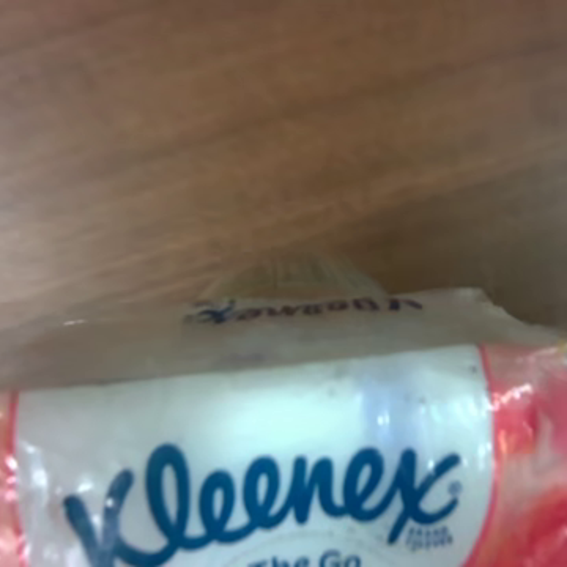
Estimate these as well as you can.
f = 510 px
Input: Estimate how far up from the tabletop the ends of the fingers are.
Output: 158 mm.
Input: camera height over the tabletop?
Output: 247 mm.
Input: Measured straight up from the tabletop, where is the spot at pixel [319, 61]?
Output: 0 mm.
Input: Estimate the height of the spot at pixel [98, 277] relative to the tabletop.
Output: 0 mm.
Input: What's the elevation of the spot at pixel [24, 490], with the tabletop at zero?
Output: 203 mm.
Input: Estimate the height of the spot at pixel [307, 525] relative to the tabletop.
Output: 204 mm.
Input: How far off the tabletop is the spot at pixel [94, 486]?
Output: 204 mm.
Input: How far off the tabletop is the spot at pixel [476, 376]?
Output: 204 mm.
